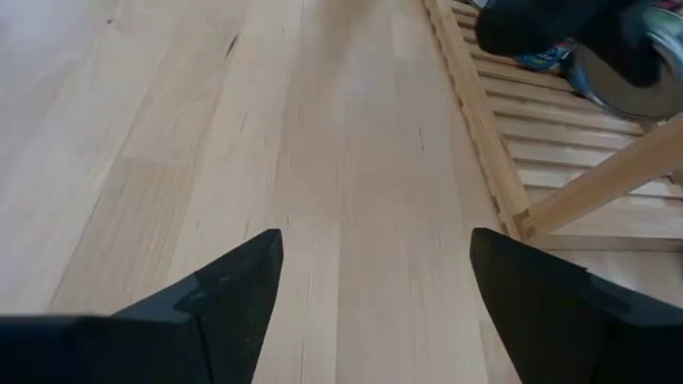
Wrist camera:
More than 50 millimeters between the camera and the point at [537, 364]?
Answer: Yes
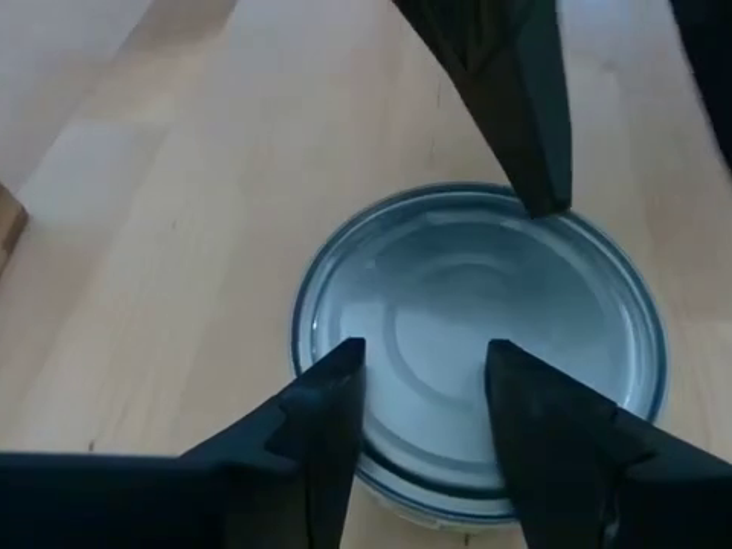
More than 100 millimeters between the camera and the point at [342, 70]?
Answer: Yes
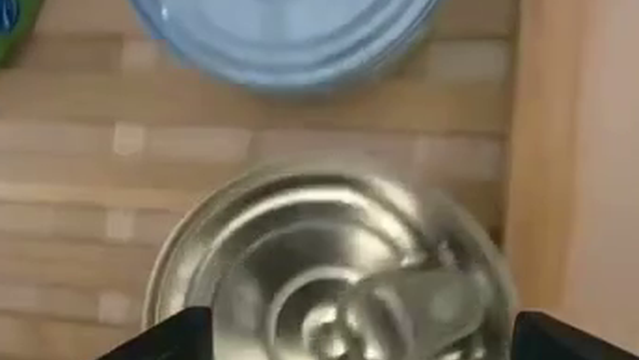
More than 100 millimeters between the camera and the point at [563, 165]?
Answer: Yes
